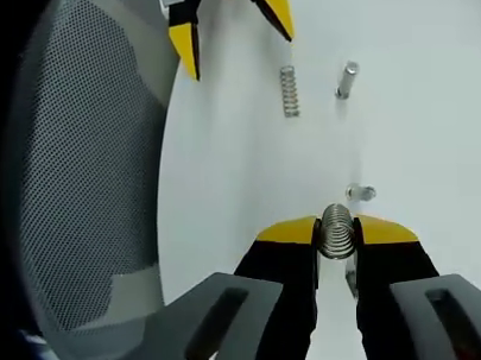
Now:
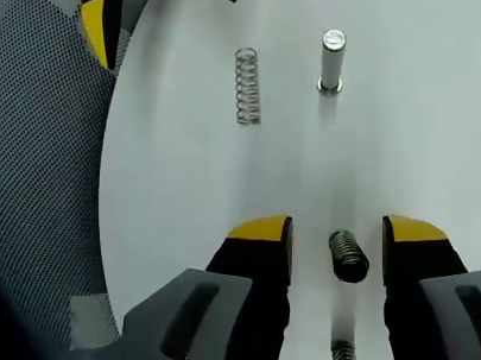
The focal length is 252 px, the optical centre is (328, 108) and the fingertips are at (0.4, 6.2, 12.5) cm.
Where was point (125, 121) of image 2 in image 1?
[185, 130]
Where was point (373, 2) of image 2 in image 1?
[375, 32]
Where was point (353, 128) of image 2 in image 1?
[361, 136]
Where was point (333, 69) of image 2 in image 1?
[347, 83]
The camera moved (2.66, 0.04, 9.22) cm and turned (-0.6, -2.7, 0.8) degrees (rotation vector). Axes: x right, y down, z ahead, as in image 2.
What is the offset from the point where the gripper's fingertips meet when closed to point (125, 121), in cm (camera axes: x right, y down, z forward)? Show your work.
Match in image 1: (185, 130)
Lens distortion: too large to triangulate
Depth ~ 16.1 cm
Right of the camera ~ -17.0 cm
Down from the camera ~ 1.1 cm
From the fingertips = (right, down, depth) - fingertips = (-17.0, 1.1, 16.1) - (0.4, 6.2, 12.5) = (-17.4, -5.1, 3.6) cm
Between the fingers? no
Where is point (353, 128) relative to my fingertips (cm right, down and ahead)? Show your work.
Match in image 1: (361, 136)
Lens distortion: too large to triangulate
Depth ~ 16.6 cm
Right of the camera = (x - centre x) * depth / focal length = (353 - 328) * 16.6 / 252 = 1.6 cm
Down from the camera = (y - centre y) * depth / focal length = (128 - 108) * 16.6 / 252 = 1.3 cm
From the fingertips = (right, down, depth) - fingertips = (1.6, 1.3, 16.6) - (0.4, 6.2, 12.5) = (1.2, -4.9, 4.1) cm
Between the fingers? no
